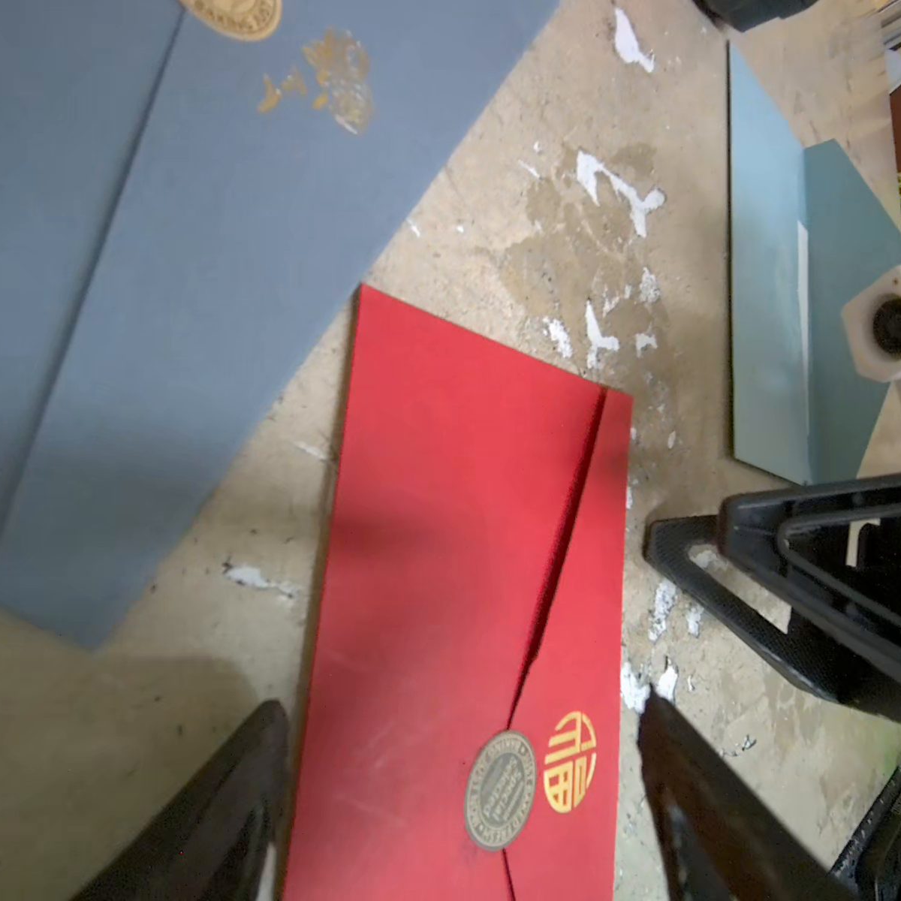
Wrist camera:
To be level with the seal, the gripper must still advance 1.8 centimetres.
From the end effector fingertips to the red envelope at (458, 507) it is 5.1 centimetres.
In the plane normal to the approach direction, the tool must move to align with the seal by 0.8 centimetres to the right and 4.8 centimetres down.
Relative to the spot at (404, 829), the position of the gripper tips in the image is higher.
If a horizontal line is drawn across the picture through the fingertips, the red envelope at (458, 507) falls above it.
